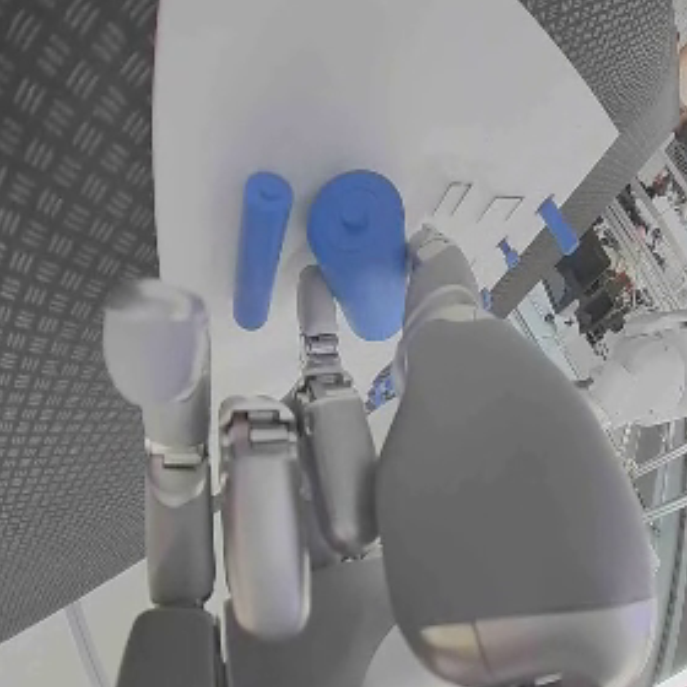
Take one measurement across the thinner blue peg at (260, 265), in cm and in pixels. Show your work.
True size ≈ 4.8 cm
Edges: (254, 330), (270, 174)
Size in the image = √((270 - 254)² + (330 - 174)²) = 157 px
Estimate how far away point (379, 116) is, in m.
0.097
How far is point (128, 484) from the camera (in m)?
0.175
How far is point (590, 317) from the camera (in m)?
1.622
